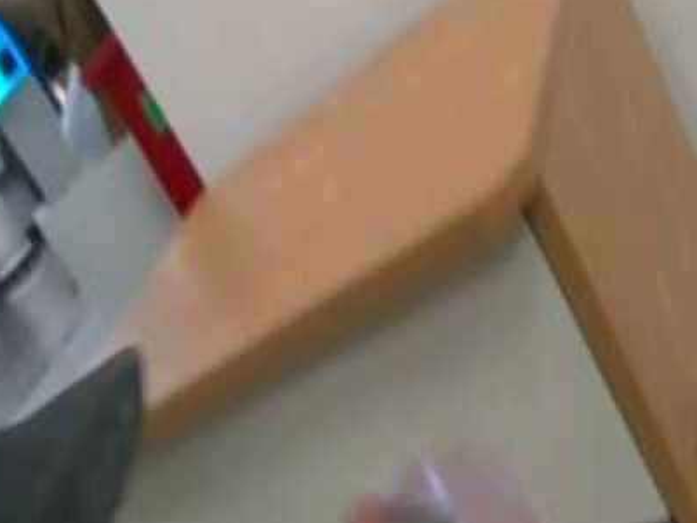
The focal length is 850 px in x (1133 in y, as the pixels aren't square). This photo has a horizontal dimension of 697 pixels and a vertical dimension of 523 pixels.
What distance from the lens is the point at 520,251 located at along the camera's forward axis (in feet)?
1.236

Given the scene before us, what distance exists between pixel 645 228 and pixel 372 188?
15.8 centimetres

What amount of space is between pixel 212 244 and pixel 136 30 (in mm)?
259

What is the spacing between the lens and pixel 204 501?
0.508 meters

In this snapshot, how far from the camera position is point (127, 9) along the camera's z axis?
0.806 m

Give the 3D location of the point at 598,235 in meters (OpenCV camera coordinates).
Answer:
(0.120, -0.009, 0.403)

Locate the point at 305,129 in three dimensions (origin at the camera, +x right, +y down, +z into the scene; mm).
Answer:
(-34, -79, 682)

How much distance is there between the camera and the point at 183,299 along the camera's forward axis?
0.580 metres

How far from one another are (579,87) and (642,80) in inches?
6.32

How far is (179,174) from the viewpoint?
105.4cm

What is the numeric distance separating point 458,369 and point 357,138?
0.179 metres

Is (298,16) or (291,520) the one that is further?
(298,16)

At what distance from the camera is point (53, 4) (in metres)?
1.309

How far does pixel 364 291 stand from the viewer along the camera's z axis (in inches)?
15.58

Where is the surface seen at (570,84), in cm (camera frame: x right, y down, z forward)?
(11.6, -6.9, 44.1)

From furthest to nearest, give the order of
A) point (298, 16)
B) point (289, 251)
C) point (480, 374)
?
point (298, 16)
point (289, 251)
point (480, 374)

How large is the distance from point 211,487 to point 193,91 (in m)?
0.397

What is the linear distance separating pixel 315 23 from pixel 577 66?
1.135 ft

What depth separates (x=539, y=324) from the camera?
39.2cm

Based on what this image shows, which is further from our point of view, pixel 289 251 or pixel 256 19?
pixel 256 19

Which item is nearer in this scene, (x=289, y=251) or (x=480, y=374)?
(x=480, y=374)

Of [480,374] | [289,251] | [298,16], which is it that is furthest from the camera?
[298,16]

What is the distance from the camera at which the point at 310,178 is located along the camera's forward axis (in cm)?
56.7
